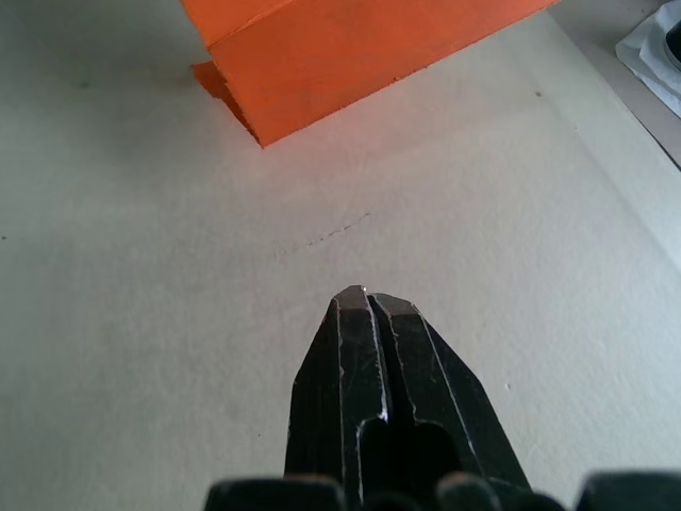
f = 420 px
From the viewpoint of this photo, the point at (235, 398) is 12.6 cm away.
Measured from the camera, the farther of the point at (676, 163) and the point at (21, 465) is the point at (676, 163).
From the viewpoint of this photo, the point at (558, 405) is 15.2 cm away.
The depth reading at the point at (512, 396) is 14.8 cm.
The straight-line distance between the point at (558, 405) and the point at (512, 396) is 1.9 cm.
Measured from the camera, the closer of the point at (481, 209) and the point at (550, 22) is the point at (481, 209).
